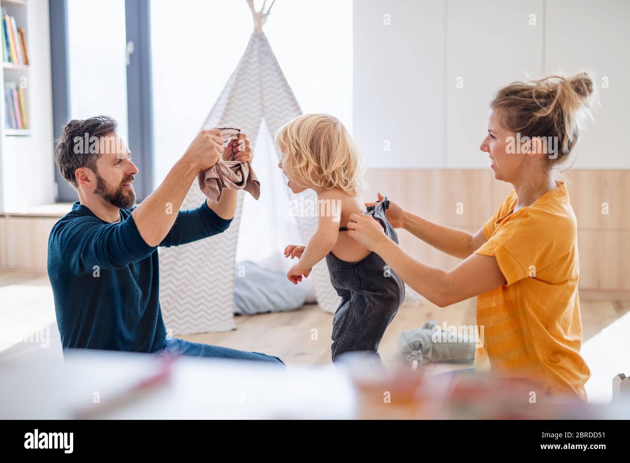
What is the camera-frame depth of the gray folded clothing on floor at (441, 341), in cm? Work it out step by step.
Edges: (397, 346), (475, 342)
True size parallel to the image plane ≈ 31.7 cm
Size in the image = √((475 - 397)² + (346 - 342)²) = 78 px
Focal length ≈ 650 px
Depth = focal length · true size / size in the image = 650 · 31.7 / 78 = 264.2 cm
